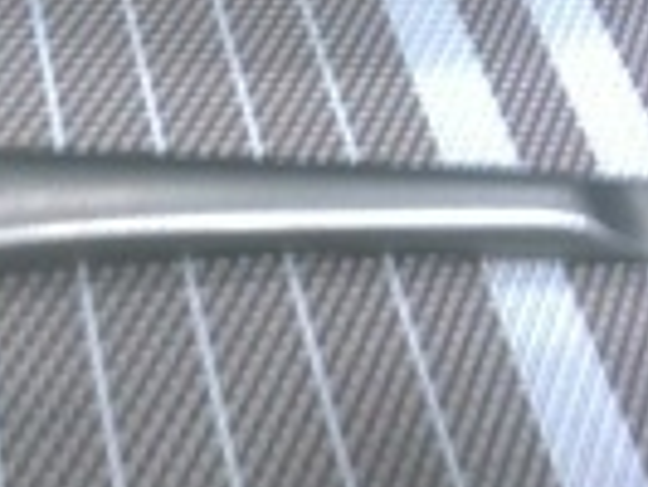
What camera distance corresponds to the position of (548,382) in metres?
0.133

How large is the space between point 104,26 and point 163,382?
0.053 m

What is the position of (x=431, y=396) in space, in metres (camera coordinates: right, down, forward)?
(0.012, 0.018, 0.128)

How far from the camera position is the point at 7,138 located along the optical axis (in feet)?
0.431

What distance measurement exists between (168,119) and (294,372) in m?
0.039

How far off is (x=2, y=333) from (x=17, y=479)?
18 millimetres

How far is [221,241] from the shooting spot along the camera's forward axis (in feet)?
0.430

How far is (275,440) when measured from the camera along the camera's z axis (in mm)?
120

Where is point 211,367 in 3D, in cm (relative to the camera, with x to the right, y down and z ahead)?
(-1.3, 1.5, 12.3)

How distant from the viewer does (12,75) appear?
0.448 ft

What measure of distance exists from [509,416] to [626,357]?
0.019 m

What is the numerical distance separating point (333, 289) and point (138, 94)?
0.037 meters

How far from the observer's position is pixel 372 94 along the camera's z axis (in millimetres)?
150

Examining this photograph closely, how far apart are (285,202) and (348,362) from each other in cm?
2.3

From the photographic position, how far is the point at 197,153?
0.450ft

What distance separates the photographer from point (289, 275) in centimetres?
13.2

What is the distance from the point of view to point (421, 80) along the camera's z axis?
0.154m

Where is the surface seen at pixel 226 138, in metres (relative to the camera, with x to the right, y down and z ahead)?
(-0.013, -0.014, 0.140)
